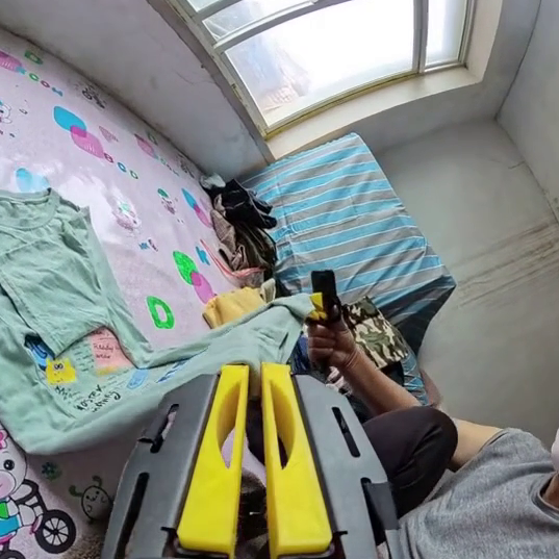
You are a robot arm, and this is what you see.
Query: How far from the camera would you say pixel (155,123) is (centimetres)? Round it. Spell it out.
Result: one hundred thirty-eight centimetres
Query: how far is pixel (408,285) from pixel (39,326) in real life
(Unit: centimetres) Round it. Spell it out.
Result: one hundred sixty-two centimetres
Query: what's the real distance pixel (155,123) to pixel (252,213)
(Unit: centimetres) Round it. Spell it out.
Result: seventy-one centimetres
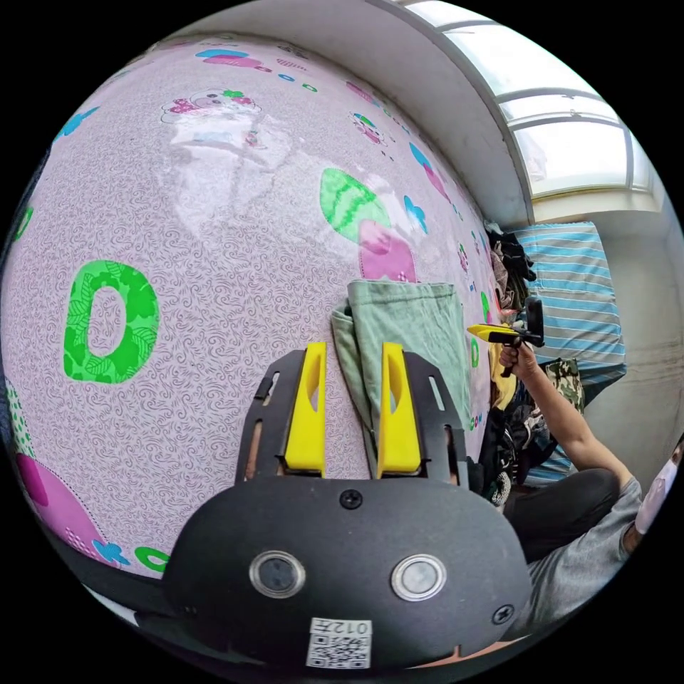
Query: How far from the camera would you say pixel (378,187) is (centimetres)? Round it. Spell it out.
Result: twenty-nine centimetres
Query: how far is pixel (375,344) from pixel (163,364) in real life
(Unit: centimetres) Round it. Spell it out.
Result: twenty centimetres
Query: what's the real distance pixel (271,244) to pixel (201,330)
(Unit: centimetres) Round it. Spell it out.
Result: ten centimetres
